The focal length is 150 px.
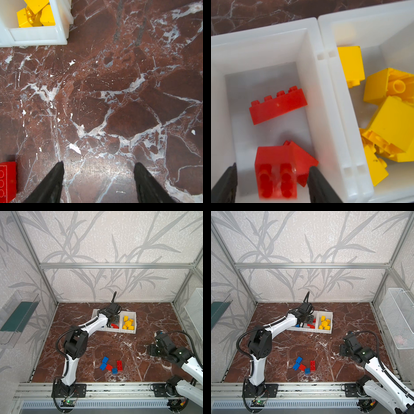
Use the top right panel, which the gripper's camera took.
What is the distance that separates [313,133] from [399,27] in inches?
5.79

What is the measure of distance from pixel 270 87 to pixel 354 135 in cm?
11.4

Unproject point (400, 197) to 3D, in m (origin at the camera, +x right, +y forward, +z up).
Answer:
(0.082, 0.184, -0.087)

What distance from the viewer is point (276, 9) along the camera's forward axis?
0.21 m

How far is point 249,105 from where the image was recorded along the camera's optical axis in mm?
186

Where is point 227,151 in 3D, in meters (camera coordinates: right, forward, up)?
(-0.093, 0.153, -0.053)

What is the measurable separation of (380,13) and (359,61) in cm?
5.2

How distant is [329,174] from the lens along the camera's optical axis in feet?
0.52

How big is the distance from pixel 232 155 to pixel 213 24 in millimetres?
174

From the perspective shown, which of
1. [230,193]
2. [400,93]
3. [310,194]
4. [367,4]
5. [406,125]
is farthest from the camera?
[367,4]

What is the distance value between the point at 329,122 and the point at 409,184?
109 mm

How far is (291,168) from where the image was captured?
11.9 cm

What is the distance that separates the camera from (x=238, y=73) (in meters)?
0.18

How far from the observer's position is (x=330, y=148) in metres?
0.14

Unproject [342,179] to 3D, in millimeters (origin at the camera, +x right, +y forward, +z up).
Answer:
(21, 129, -55)

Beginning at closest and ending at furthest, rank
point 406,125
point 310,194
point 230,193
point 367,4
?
point 230,193
point 310,194
point 406,125
point 367,4

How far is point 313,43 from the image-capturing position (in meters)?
0.13

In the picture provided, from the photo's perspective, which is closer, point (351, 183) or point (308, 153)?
point (351, 183)

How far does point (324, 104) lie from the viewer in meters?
0.13

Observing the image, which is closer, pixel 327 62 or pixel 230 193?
pixel 230 193

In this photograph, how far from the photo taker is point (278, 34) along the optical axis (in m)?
0.13

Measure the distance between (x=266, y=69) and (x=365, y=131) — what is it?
133 millimetres

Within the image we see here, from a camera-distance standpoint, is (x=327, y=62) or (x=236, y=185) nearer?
(x=236, y=185)
